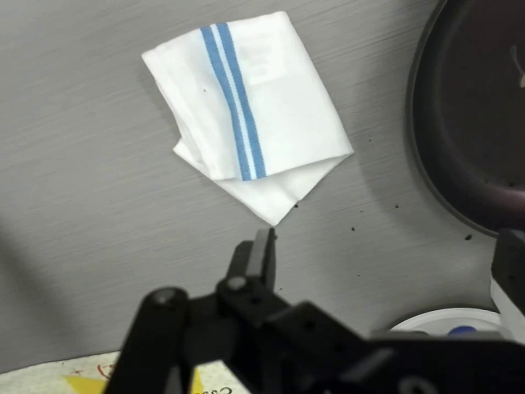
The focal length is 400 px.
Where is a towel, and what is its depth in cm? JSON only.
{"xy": [264, 143], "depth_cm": 38.5}
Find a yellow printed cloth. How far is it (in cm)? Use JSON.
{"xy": [77, 375], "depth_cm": 61.4}
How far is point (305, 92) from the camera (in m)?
0.378
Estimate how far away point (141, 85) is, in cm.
40.7
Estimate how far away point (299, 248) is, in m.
0.495
